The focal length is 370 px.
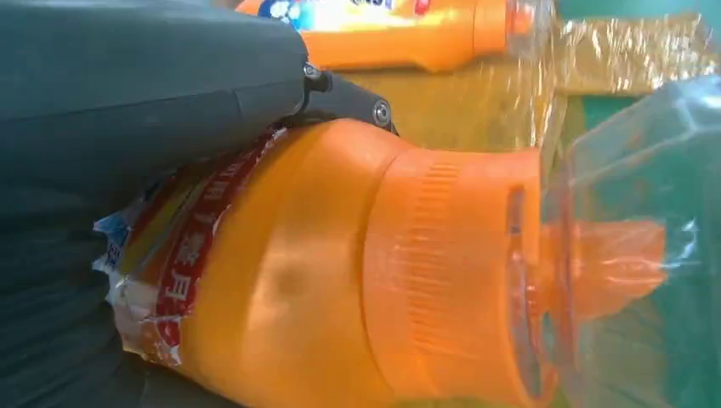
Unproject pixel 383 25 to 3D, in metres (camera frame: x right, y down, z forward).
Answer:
(0.015, -0.148, 0.298)

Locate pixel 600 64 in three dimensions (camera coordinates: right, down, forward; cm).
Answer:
(20.0, -12.1, 30.6)

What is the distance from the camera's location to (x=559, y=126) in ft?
0.886

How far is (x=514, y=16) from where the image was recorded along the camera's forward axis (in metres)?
0.300

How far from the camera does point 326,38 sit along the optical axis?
0.319 m

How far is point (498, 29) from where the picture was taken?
0.965 ft

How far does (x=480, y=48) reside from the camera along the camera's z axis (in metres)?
0.305

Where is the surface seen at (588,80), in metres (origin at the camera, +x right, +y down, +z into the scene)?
(0.184, -0.103, 0.296)

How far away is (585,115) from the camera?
10.88 inches

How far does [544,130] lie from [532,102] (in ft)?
0.119

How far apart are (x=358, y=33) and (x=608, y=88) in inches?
8.13

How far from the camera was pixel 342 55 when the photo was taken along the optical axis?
0.329 m

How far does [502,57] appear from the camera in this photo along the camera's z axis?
34.6 cm

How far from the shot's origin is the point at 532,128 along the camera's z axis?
0.892ft
